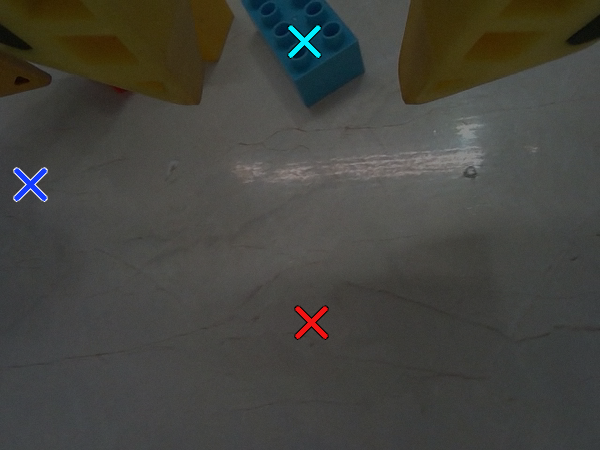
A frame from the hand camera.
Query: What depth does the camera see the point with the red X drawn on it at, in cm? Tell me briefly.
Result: About 13.9 centimeters.
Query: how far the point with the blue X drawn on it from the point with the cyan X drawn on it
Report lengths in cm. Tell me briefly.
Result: 17.8 centimeters or so.
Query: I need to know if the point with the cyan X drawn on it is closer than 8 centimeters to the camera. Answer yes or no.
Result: No.
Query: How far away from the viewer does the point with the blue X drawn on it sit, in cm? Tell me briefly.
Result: Its depth is about 21.3 centimeters.
